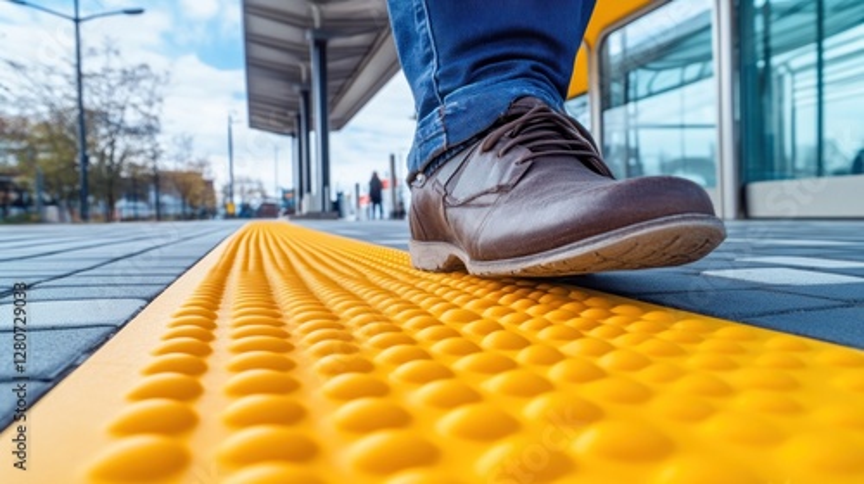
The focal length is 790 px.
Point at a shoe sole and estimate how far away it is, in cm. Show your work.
Location: (590, 253)
Endpoints: (417, 267), (724, 235)
Apparent size = √((724 - 417)² + (267 - 235)²) = 309 px
Actual size ≈ 25.5 cm
Depth = focal length × actual size / apparent size = 790 × 25.5 / 309 = 65.2 cm
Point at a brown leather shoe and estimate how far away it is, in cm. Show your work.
Location: (550, 206)
Endpoints: (412, 196), (719, 220)
Apparent size = √((719 - 412)² + (220 - 196)²) = 308 px
Actual size ≈ 28.6 cm
Depth = focal length × actual size / apparent size = 790 × 28.6 / 308 = 73.4 cm
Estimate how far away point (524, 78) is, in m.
0.86
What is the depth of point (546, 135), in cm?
79.1
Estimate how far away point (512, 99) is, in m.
0.82
